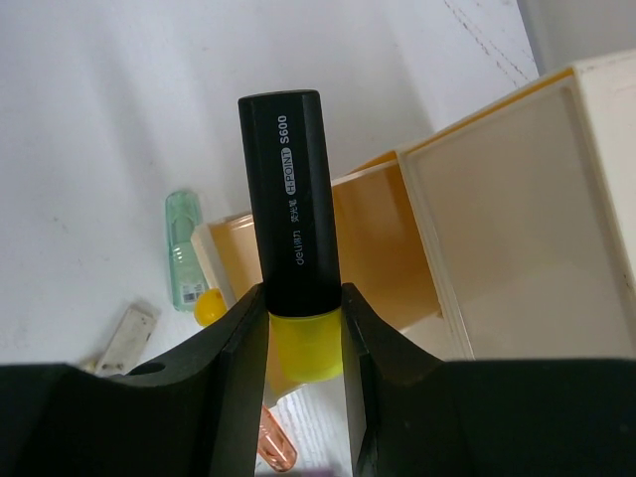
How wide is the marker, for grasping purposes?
approximately 0.025 metres
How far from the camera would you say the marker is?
approximately 0.112 metres
